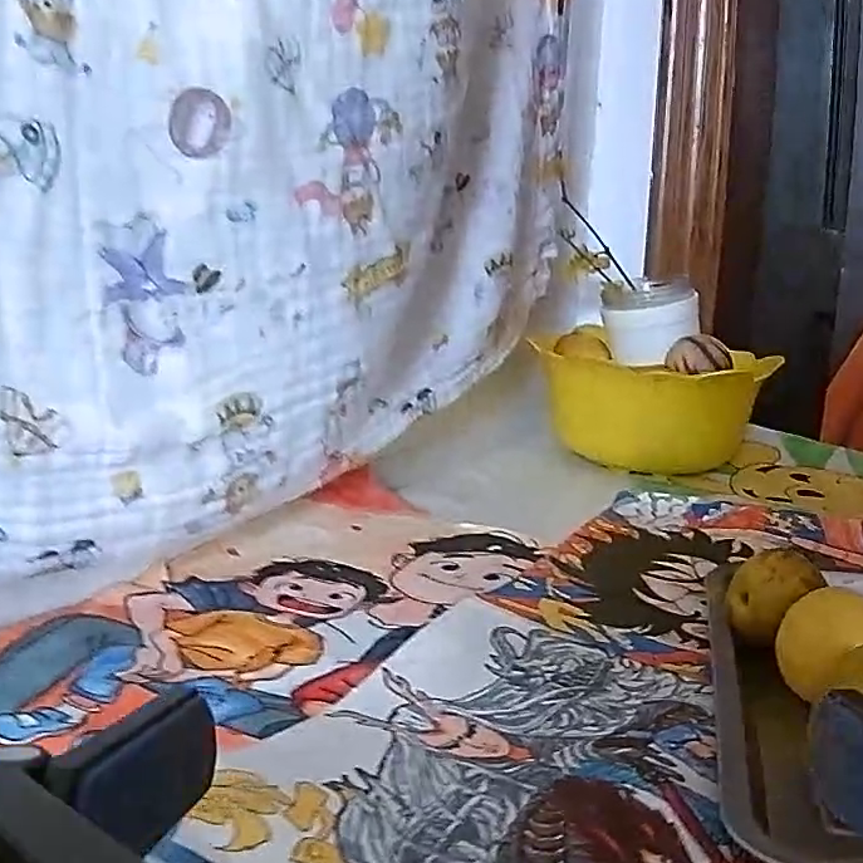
Q1. To get the printed cloth located at (33, 67) over to the white jar, would it have to go right or left in the image?
A: left
B: right
A1. B

Q2. To get the yellow bowl located at (640, 418) over to the printed cloth located at (33, 67), would it have to move closer to the camera or farther from the camera?
A: farther
B: closer
A2. B

Q3. Is the white jar wider than what fits between fingers that open to 6 in?
A: No
B: Yes
A3. A

Q4. To put the printed cloth located at (33, 67) where the yellow bowl located at (640, 418) is, should it go right or left in the photo?
A: right
B: left
A4. A

Q5. The printed cloth located at (33, 67) is the destination. Which way should the metal tray located at (771, 815) be pushed: left or right?
A: left
B: right
A5. A

Q6. With the yellow fruit located at (771, 577) as the goal, is the required motion of the yellow bowl located at (640, 418) to the left or to the right in the image?
A: left
B: right
A6. B

